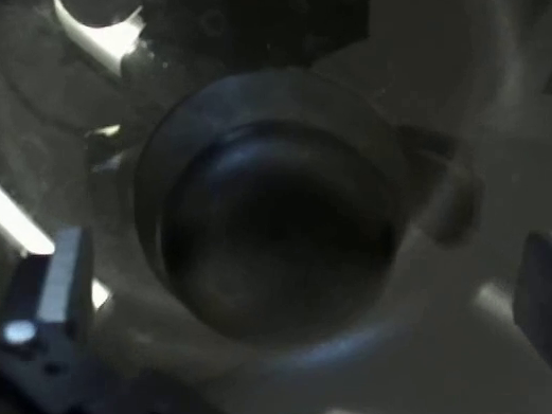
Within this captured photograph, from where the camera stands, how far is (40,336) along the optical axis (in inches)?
4.46

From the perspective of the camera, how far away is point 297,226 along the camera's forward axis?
14.4 cm

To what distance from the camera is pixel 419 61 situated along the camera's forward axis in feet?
0.920

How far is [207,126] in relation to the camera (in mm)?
149

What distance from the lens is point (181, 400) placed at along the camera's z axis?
0.095 m

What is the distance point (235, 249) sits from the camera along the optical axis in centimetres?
14.4

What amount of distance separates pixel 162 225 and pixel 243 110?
0.027 m

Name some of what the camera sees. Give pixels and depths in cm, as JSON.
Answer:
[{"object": "knob", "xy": [279, 229], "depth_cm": 14.3}]

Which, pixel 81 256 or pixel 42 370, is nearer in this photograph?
pixel 42 370

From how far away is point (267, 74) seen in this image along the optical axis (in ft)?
0.506

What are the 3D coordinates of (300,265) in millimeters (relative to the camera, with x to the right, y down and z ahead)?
(4, 11, 146)

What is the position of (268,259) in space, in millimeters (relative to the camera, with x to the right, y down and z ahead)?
(-2, 10, 145)

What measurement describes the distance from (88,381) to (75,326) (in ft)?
0.067

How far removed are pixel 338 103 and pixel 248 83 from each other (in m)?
0.018

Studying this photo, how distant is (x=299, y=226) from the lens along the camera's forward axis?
144 millimetres
